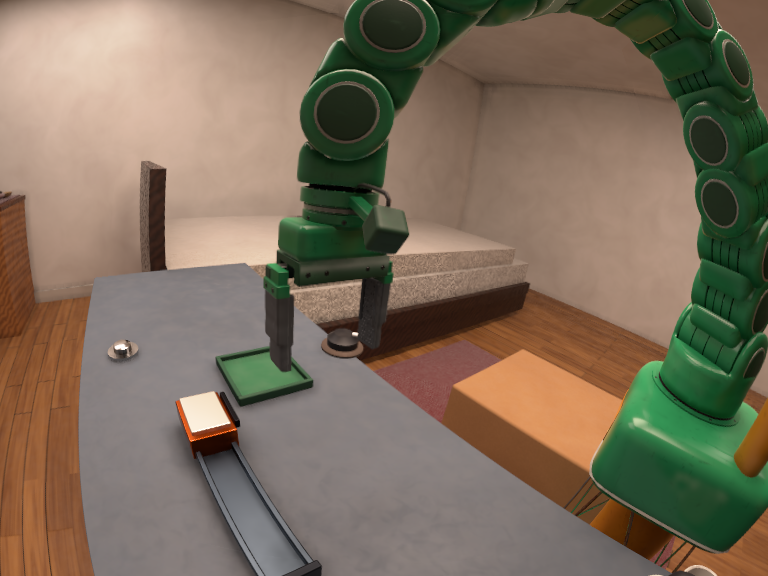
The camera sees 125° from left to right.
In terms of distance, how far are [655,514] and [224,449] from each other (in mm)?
595

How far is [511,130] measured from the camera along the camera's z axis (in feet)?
13.29

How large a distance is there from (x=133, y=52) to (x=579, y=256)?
4.75m

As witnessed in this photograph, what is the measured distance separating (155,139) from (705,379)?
10.244 feet

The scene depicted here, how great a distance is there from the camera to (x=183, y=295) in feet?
2.83

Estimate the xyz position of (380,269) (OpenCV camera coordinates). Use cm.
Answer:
(-0.3, -1.7, 32.9)

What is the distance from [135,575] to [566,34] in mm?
3540

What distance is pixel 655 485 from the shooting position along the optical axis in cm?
31.0

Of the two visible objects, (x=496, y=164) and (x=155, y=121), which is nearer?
(x=155, y=121)

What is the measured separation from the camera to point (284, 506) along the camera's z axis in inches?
14.09

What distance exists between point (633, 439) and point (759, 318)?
25.7 centimetres

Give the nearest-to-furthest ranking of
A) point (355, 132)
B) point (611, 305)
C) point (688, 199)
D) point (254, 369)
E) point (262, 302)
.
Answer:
point (355, 132) → point (254, 369) → point (262, 302) → point (688, 199) → point (611, 305)

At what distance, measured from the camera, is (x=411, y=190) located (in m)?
4.05

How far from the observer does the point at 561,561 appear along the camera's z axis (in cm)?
30.2

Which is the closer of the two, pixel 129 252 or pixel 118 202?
pixel 118 202

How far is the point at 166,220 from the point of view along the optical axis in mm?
2077

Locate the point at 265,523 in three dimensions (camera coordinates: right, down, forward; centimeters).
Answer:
(-13.3, 26.4, 31.8)

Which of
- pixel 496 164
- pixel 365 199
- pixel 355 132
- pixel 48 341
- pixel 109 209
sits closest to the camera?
pixel 355 132

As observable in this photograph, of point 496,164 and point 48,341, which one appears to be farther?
point 496,164

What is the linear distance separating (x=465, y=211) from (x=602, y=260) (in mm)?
2050

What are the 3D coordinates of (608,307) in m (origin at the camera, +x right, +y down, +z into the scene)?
(2.526, 0.219, 3.406)

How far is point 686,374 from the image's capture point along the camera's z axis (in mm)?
372

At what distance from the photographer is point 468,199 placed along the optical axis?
4735 millimetres
